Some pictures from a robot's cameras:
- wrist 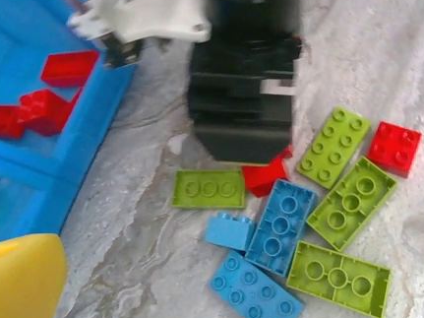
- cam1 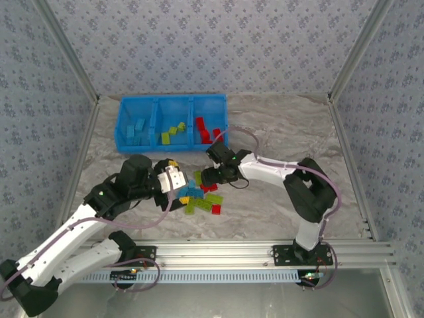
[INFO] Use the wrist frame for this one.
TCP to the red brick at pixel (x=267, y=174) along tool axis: 0.17 meters
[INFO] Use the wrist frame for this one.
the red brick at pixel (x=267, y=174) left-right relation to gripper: right
